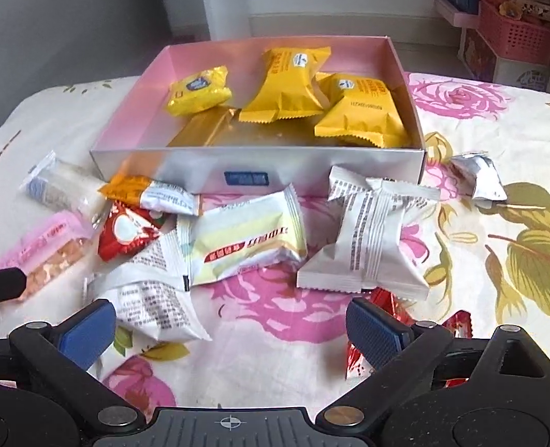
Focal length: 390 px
Prompt: Taking 10 centimetres as the threshold, is the point at (417, 248) beyond it from the camera? (yes/no)
Response: yes

Prompt: Taking 44 centimetres as the threshold, is the point at (518, 161) beyond it from the camera? (yes/no)
Response: no

Prompt: Taking 90 centimetres as the threshold, is the point at (307, 13) beyond it from the camera? (yes/no)
Response: yes

